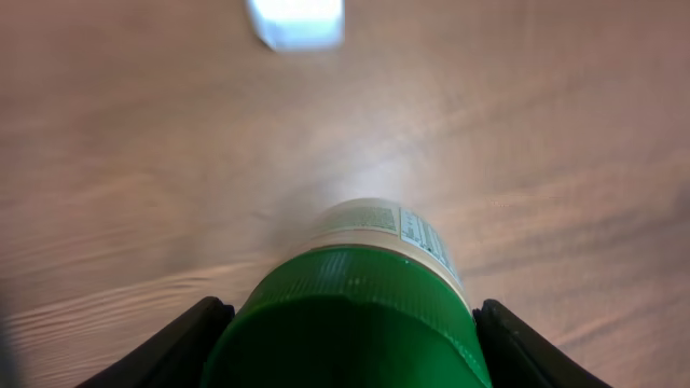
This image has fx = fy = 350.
Depth estimate for the spot at pixel 411,155, please.
40.6 centimeters
Tell me if the spot at pixel 17,212 is beyond 17 centimeters from the camera. True or false?
true
Determine whether the spot at pixel 650,304 or the spot at pixel 442,352 is closer to the camera.
the spot at pixel 442,352
Please give distance of the spot at pixel 57,181 from the spot at pixel 17,212.
5.3 centimeters
Tell me the distance from the viewpoint to the spot at pixel 57,181.
38.8 centimeters
Guess how far the spot at pixel 93,56 is from the lens.
40.3 centimeters
What depth would a depth sensor at the camera report for the spot at pixel 607,69?
42.6 centimeters
